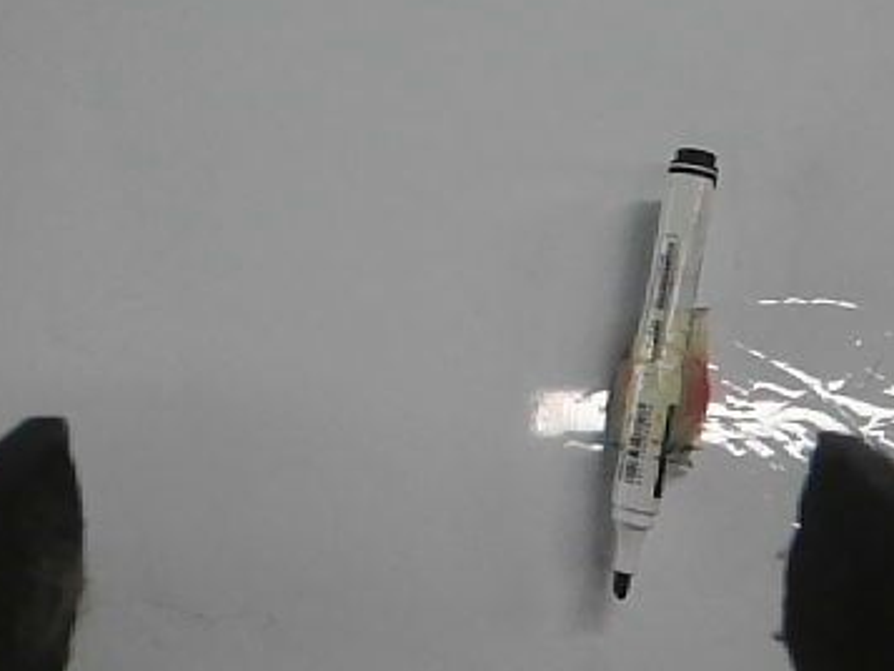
[INFO] distance, fingertips to the marker at pixel column 652, row 396: 0.275 m
